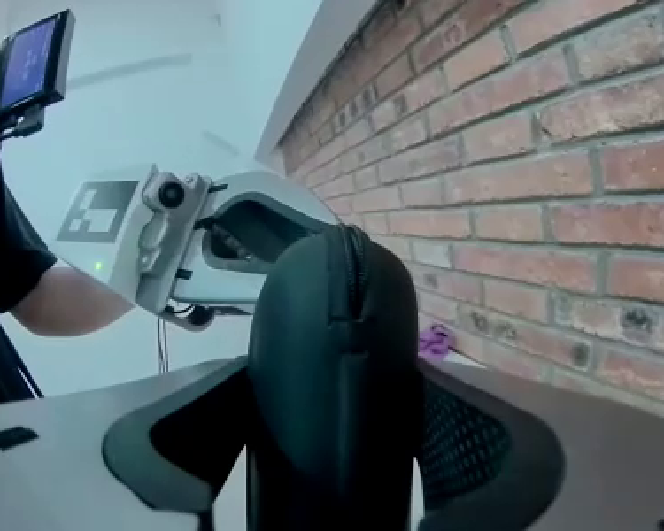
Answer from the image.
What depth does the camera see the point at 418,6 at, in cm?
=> 30.1 cm.
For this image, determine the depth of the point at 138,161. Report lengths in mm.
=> 1175 mm.
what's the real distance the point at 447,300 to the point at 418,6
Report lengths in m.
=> 0.530 m.
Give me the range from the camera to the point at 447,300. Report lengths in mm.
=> 506 mm.
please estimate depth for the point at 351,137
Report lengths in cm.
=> 63.4 cm.
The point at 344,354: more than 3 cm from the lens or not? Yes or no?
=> Yes.
